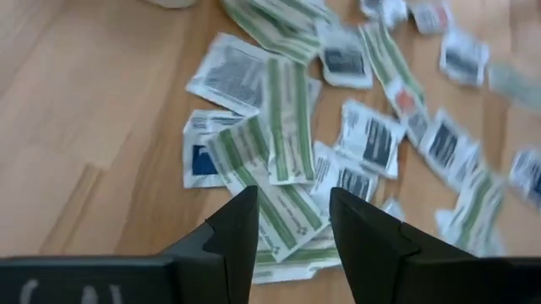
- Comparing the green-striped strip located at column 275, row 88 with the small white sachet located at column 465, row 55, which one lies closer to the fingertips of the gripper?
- The green-striped strip.
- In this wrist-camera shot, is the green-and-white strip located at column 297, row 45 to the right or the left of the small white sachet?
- Left.
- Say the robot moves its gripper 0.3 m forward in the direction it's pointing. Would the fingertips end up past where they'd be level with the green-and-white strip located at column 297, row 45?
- Yes.
